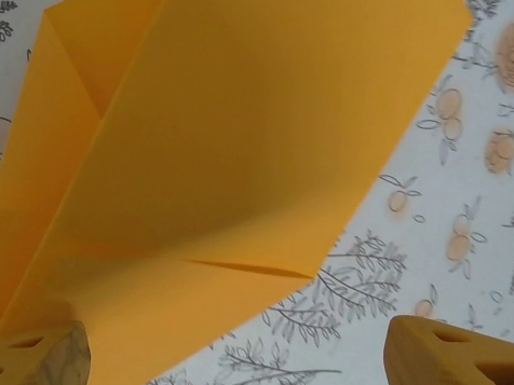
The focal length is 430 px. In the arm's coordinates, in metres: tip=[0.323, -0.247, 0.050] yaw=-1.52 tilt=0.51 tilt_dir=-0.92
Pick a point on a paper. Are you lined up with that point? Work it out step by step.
Paper: at (178, 187)
Where the gripper would land: (197, 295)
Gap right in the picture ≈ -0.007 m
Gap up in the picture ≈ 0.032 m
Picture right, in the arm's axes = (cos(yaw), sin(yaw)) = (cos(-1.52), sin(-1.52)) = (0.051, -0.999)
Picture up, in the arm's axes = (-sin(yaw), cos(yaw)) = (0.999, 0.051)
Move = gap right * picture right + gap up * picture up = -0.007 * (0.051, -0.999) + 0.032 * (0.999, 0.051) = (0.032, 0.009) m
Goal = tip + move = (0.323, -0.247) + (0.032, 0.009) = (0.355, -0.238) m
Distance to move = sqrt(0.032^2 + 0.009^2) = 0.033 m
Lined up (within 0.02 m)? 0.033 >= 0.02, so no
